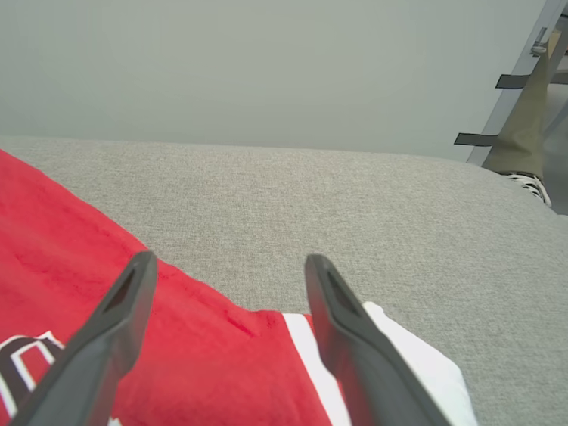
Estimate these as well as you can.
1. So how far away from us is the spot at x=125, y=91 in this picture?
52.9 centimetres
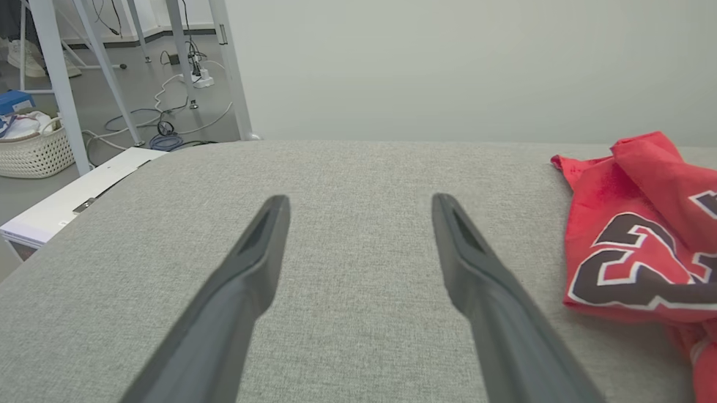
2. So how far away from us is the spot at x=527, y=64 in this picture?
58.0 centimetres
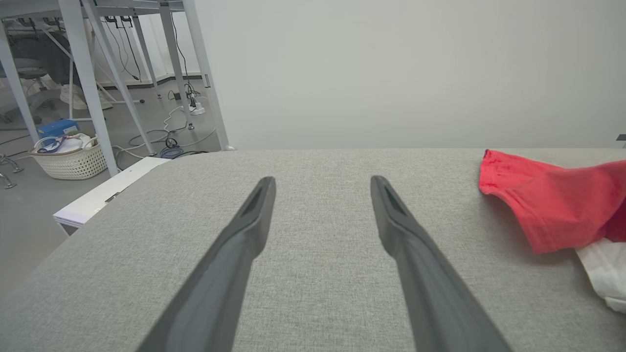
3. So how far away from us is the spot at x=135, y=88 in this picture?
252.6 centimetres
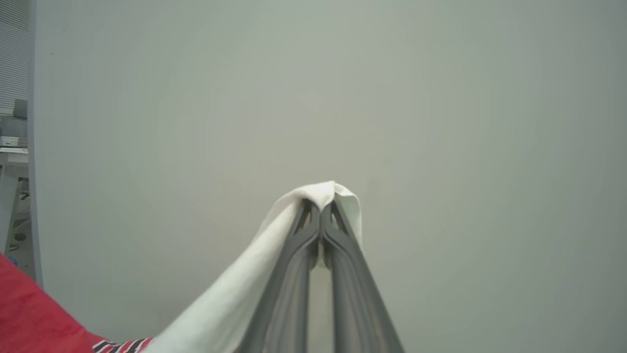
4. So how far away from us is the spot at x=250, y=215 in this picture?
39.1 centimetres
